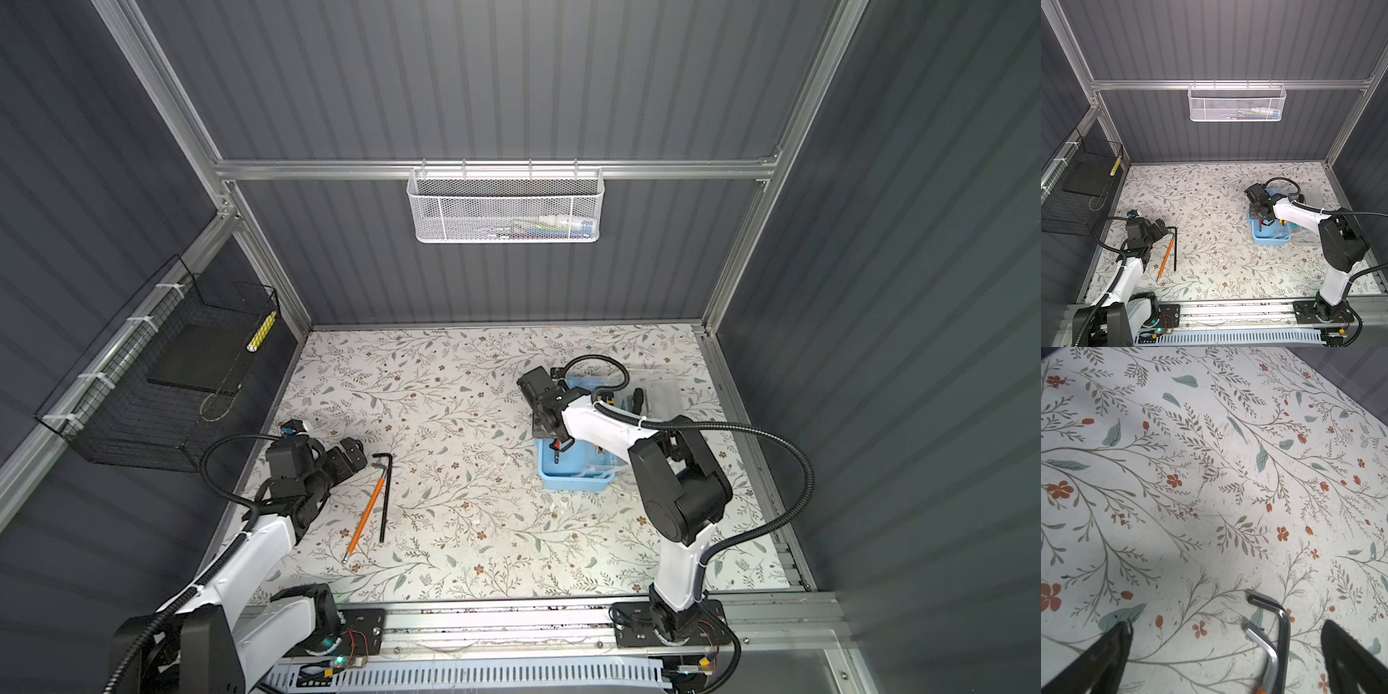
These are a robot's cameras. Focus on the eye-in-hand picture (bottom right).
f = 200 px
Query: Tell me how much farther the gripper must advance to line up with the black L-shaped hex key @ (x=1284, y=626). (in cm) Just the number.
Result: 6.1
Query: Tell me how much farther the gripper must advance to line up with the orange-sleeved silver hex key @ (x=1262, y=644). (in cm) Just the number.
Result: 4.2
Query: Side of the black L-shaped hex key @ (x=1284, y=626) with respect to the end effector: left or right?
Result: right
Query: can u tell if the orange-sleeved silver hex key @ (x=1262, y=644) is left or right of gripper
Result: right
